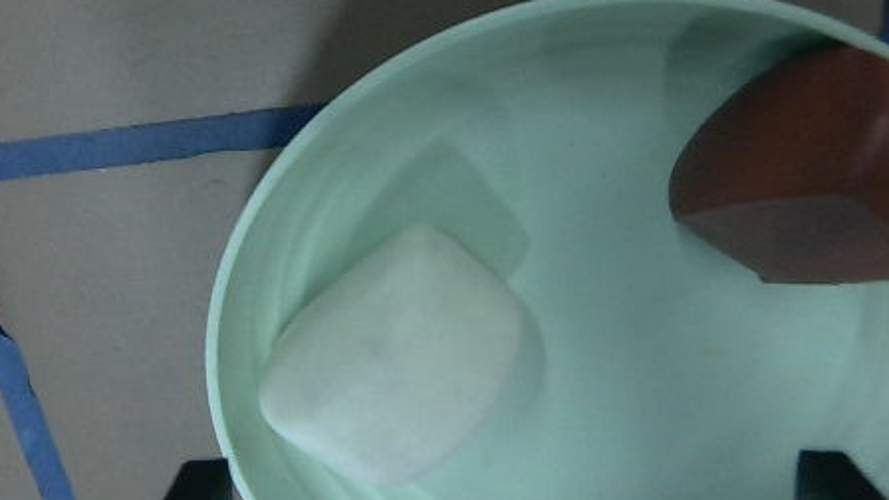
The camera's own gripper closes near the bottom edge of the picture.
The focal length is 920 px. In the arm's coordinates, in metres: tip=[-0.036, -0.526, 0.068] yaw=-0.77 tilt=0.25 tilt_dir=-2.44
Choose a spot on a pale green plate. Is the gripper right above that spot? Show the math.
Pale green plate: pixel (622, 493)
Spot straight below the gripper: (496, 315)
Gap right in the image ≈ 0.036 m
Gap up in the image ≈ -0.072 m
Image right, in the arm's axes = (cos(yaw), sin(yaw)) = (cos(-0.77), sin(-0.77)) = (0.718, -0.696)
Image up, in the arm's axes = (-sin(yaw), cos(yaw)) = (0.696, 0.718)
Move = gap right * image right + gap up * image up = 0.036 * (0.718, -0.696) + (-0.072) * (0.696, 0.718) = (-0.024, -0.077) m
New position = tip + move = (-0.036, -0.526) + (-0.024, -0.077) = (-0.060, -0.603) m
Length of the move = sqrt((-0.024)^2 + (-0.077)^2) = 0.081 m
Lined up (within 0.02 m)? 0.081 >= 0.02, so no
